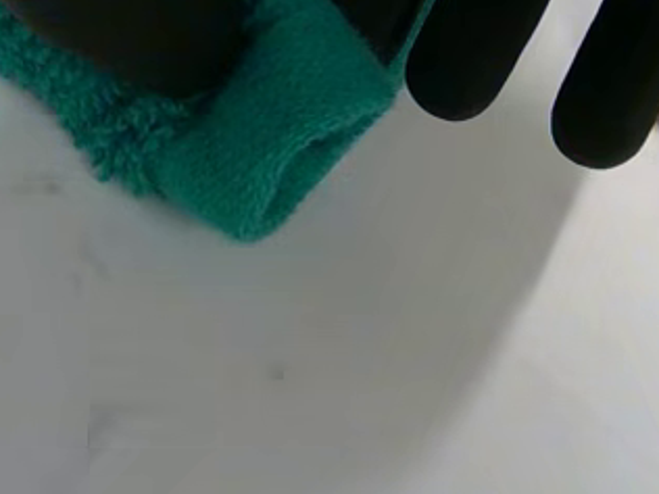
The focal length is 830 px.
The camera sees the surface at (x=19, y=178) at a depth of 111 millimetres.
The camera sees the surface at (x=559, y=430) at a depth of 128 millimetres.
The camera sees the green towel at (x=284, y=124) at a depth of 101 millimetres.
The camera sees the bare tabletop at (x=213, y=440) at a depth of 104 millimetres.
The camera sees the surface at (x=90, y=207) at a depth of 113 millimetres.
